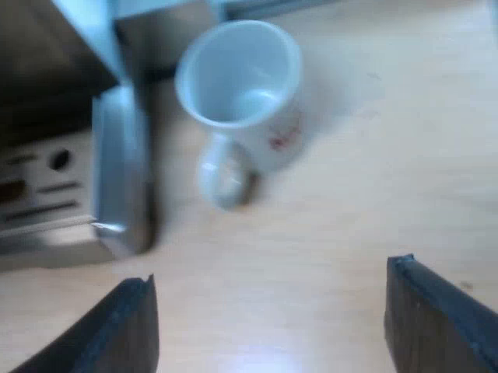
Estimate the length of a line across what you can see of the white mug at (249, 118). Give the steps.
Real span ≈ 11.5 cm
Opposite edges: (226, 22), (262, 171)
Span in the image = sqrt((262 - 226)^2 + (171 - 22)^2) = 153 px
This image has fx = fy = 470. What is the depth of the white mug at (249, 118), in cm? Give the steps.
Depth = focal length * real span / span in the image = 470 * 11.5 / 153 = 35.3 cm
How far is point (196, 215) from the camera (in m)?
0.393
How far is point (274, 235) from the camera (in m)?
0.373
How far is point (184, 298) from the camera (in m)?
0.372
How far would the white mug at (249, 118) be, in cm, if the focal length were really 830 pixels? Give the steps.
Depth = focal length * real span / span in the image = 830 * 11.5 / 153 = 62.4 cm
